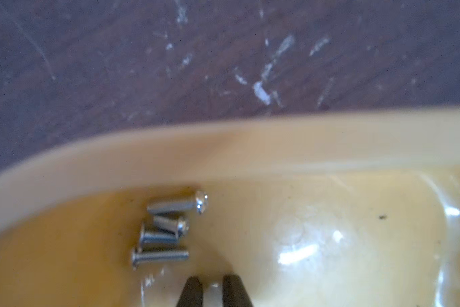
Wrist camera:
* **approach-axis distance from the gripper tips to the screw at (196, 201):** 1cm
